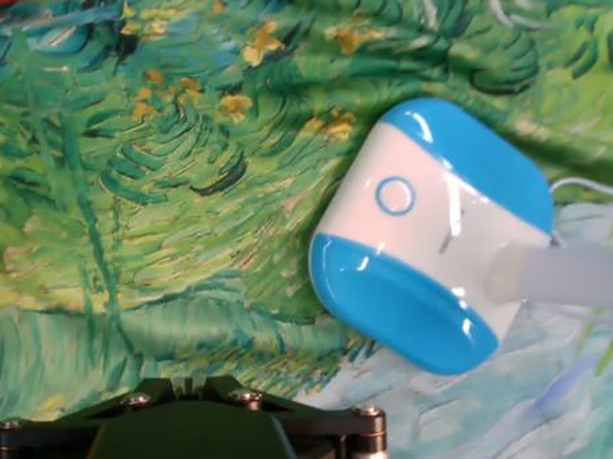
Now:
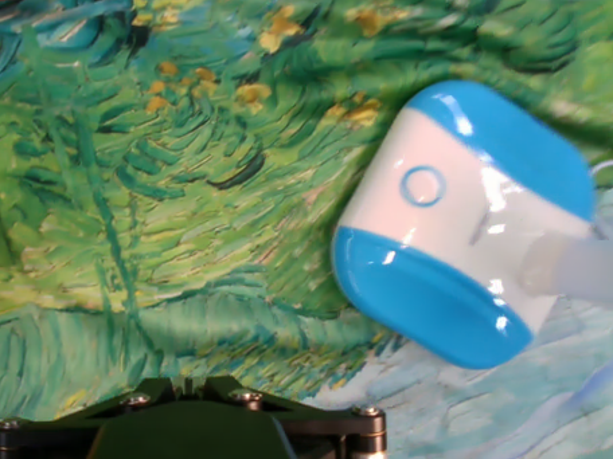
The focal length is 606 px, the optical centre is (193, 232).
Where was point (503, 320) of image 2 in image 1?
[470, 324]
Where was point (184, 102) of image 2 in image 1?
[170, 109]
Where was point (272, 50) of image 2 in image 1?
[254, 63]
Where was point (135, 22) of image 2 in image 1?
[123, 31]
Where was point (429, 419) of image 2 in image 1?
[401, 425]
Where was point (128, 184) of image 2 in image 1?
[112, 188]
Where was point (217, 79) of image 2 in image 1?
[201, 89]
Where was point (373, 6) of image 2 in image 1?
[350, 25]
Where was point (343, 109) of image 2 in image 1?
[320, 122]
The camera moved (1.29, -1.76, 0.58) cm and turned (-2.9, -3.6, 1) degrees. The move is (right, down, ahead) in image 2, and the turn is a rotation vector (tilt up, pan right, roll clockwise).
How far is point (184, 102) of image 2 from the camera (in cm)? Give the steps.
In image 1: (170, 109)
Lens distortion: small
Corrected for the turn = (170, 109) rotated by (2.9, 3.6, -1) degrees = (206, 77)
Shift in y = 77 - 102 = -25 px
Pixels from centre = 77 - 232 = -155 px
Depth = (focal length * move down - pixels from centre * move ahead) / shift = (606 * (-1.76) - (-155) * 0.58) / (-25) = (-1066.56 - (-89.9)) / (-25) = -976.66 / (-25) = 39.1 cm
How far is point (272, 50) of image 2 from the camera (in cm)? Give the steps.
In image 1: (254, 63)
Lens distortion: small
Corrected for the turn = (254, 63) rotated by (2.9, 3.6, -1) degrees = (291, 26)
Shift in y = 26 - 50 = -24 px
Pixels from centre = 26 - 232 = -206 px
Depth = (focal length * move down - pixels from centre * move ahead) / shift = (606 * (-1.76) - (-206) * 0.58) / (-24) = (-1066.56 - (-119.48)) / (-24) = -947.08 / (-24) = 39.5 cm
